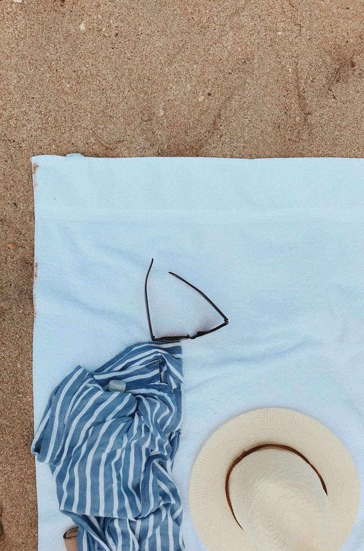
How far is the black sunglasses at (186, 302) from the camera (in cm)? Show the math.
Opposite edges: (152, 259), (152, 341)
Real size ≈ 16.3 cm
Size in the image = 341 − 259 = 82 px
Focal length ≈ 340 px
Distance from the camera = focal length × real size ÷ size in the image = 340 × 16.3 ÷ 82 = 67.6 cm
